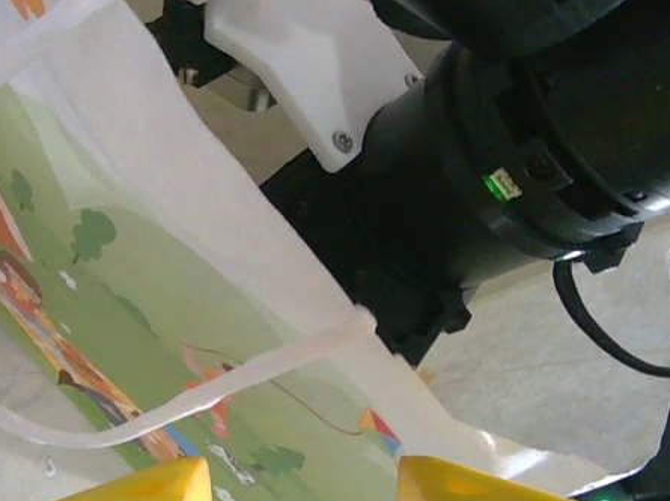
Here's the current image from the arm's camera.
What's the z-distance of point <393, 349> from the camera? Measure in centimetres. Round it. 15
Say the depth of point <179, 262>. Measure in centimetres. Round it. 13
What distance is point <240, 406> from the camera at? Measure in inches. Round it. 7
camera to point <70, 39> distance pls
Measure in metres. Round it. 0.11
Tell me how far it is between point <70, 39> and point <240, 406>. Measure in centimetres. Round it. 11
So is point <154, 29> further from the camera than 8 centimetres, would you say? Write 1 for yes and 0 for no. 1
